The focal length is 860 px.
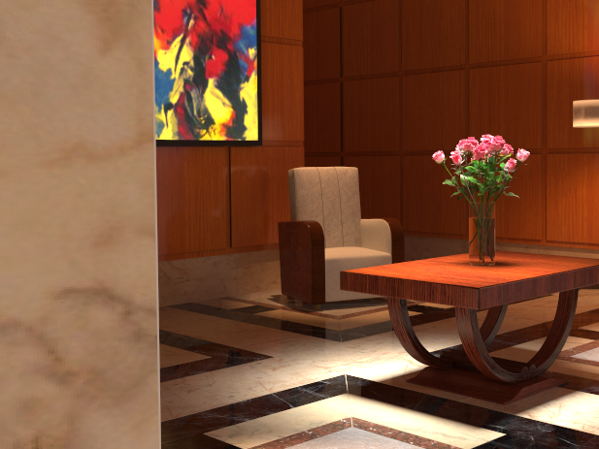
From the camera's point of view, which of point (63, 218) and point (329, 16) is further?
point (329, 16)

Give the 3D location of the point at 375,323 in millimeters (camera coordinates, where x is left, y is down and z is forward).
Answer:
(-470, 614, 5390)

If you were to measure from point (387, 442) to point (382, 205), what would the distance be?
5.83m

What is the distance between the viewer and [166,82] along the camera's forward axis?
230 inches

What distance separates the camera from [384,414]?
3.49 metres

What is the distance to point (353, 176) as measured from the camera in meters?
6.43

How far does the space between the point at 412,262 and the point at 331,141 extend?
537 centimetres

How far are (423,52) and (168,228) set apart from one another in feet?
11.9

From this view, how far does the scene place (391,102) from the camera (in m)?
8.70

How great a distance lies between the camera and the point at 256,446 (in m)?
3.12

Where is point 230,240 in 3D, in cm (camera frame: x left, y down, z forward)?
(52, 12, 645)

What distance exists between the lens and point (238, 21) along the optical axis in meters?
6.26

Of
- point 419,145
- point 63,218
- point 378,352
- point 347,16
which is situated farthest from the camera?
point 347,16

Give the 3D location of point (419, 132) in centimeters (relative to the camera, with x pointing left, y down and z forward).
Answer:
(-118, -91, 847)

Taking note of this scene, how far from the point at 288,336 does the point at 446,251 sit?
3708 millimetres

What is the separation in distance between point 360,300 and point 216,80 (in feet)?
6.24

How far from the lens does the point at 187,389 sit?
3.88 metres

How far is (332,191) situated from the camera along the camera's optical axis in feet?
20.8

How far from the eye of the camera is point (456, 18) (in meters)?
8.07

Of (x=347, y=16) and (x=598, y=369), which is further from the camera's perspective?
(x=347, y=16)

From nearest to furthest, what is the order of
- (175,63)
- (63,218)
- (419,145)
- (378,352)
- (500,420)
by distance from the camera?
(63,218)
(500,420)
(378,352)
(175,63)
(419,145)

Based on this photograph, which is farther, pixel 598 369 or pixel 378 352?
pixel 378 352

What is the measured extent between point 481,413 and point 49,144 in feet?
11.2
